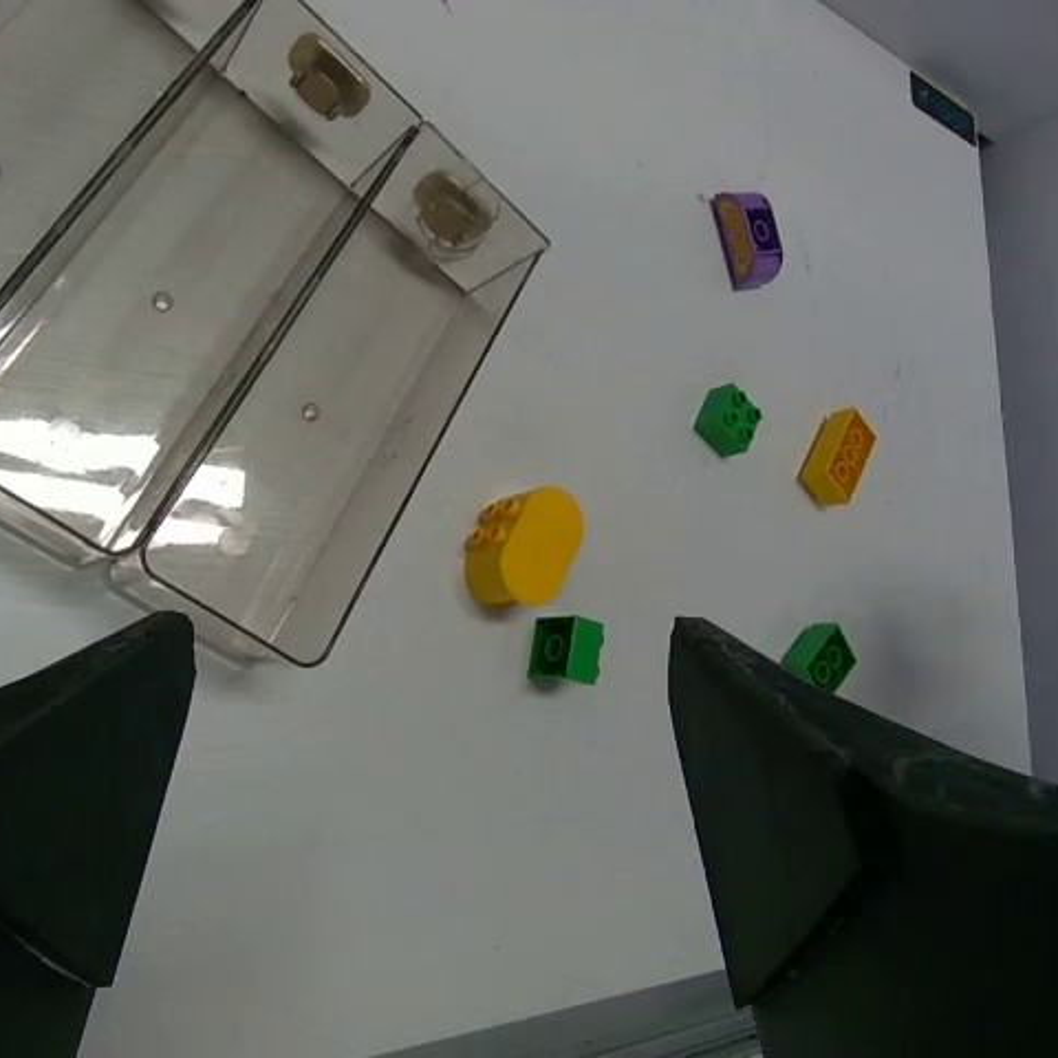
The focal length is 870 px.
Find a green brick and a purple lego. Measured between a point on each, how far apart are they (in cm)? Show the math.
Green brick: pixel (730, 417), depth ≈ 53.0 cm
Purple lego: pixel (746, 219), depth ≈ 55.7 cm
Gap in the image plane ≈ 13.4 cm
Depth gap = 55.7 − 53.0 = 2.7 cm
Distance = √(gap in the image plane² + depth gap²) = √(13.4² + 2.7²) = 13.7 cm
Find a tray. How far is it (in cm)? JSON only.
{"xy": [192, 342], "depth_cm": 37.0}
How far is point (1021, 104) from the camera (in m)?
0.80
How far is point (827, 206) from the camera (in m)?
0.65
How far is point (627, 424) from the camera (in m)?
0.51
